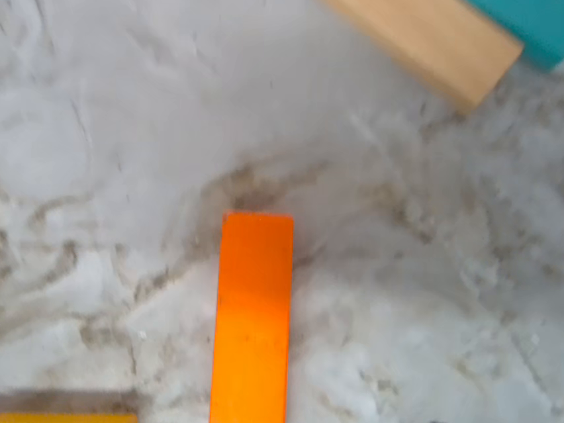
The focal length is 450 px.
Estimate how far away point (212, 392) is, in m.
0.172
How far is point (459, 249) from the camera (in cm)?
18.2
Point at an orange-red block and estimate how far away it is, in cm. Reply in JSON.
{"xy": [253, 284], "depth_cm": 17.5}
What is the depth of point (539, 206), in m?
0.181
